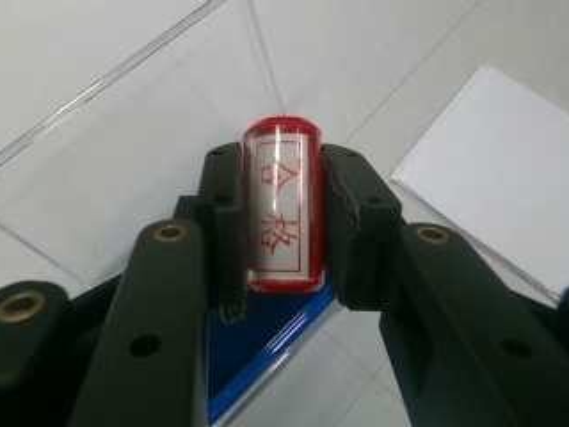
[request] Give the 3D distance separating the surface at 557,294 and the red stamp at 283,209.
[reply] About 18.1 centimeters
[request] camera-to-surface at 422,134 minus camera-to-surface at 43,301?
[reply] About 18.2 centimeters
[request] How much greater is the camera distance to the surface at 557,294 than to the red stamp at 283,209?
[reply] About 10.7 centimeters
